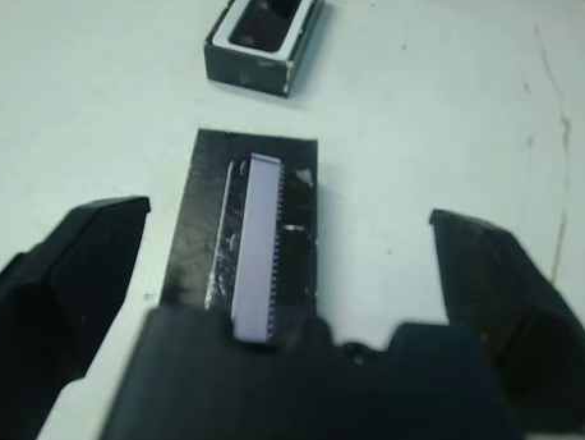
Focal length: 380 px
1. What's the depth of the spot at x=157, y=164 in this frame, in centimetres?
18.9cm
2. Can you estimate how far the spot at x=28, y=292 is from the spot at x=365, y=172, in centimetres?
16.2cm
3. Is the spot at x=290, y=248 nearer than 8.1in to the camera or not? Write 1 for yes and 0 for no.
1
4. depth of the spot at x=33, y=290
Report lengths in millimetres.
66mm
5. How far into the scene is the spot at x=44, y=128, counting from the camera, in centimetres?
19.6cm
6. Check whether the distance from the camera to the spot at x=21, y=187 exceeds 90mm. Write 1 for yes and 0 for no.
1
